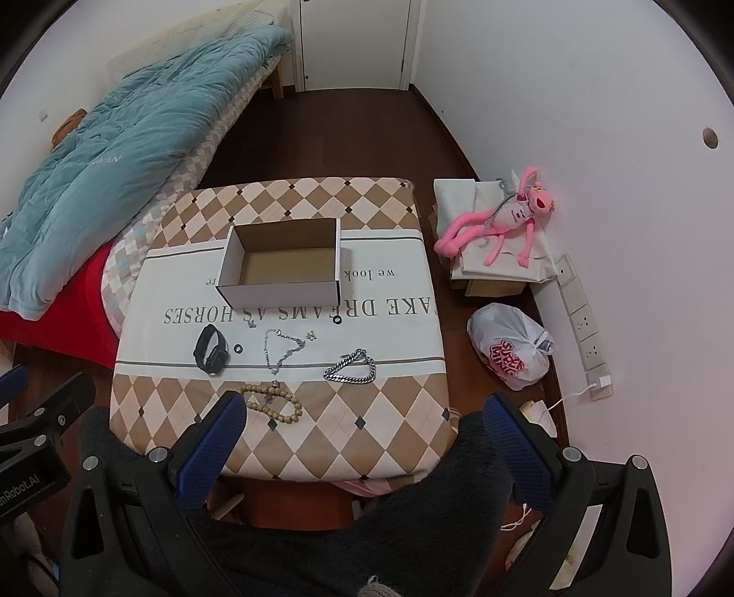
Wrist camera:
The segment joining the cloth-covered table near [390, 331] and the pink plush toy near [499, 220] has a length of 64.9 centimeters.
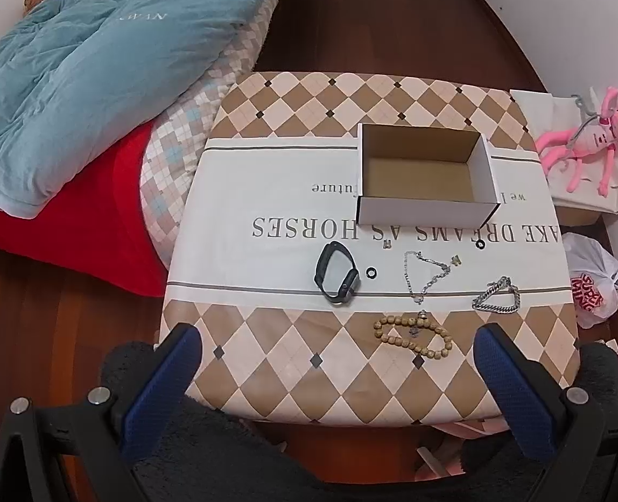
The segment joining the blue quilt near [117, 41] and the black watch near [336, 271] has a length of 51.8 centimeters.
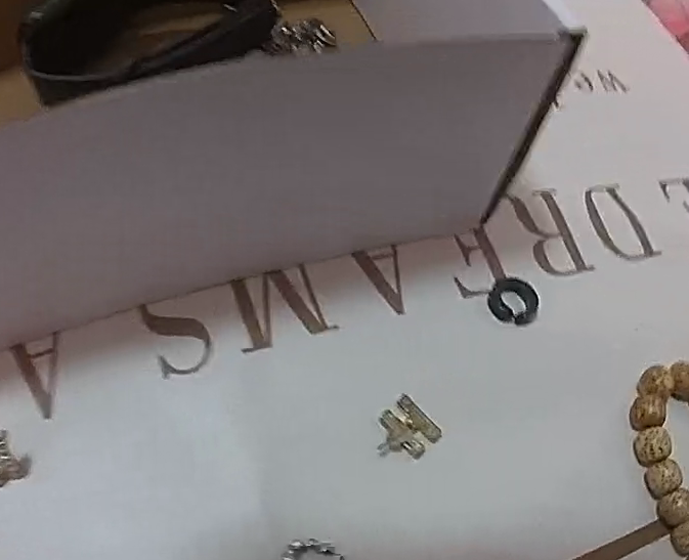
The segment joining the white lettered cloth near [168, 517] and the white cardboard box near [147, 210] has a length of 6.6 centimeters.
